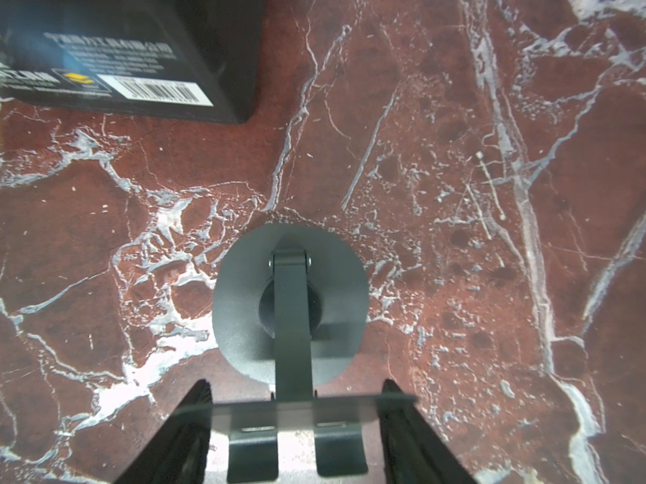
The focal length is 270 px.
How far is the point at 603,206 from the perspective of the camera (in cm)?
16.3

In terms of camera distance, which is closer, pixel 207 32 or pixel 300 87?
pixel 207 32

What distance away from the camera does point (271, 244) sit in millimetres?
144

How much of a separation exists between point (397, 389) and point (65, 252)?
188 millimetres

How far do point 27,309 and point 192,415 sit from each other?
15.7 cm

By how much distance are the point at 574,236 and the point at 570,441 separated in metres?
0.10

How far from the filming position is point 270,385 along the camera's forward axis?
152 millimetres

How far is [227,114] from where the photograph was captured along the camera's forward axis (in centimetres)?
12.9

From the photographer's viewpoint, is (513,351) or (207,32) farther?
(513,351)

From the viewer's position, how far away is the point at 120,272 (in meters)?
0.15

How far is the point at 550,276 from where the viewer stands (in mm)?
161

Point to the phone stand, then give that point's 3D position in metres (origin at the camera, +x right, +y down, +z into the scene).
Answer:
[247,318], at (-0.041, 0.038, 0.143)

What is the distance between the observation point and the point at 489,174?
15.9cm

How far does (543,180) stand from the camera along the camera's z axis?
161 mm

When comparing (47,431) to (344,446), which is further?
(47,431)

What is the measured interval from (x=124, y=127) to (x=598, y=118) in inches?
10.33

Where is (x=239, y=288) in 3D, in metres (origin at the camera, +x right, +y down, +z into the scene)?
(-0.046, 0.023, 0.143)

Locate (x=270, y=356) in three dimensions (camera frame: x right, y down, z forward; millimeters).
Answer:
(-29, 57, 144)
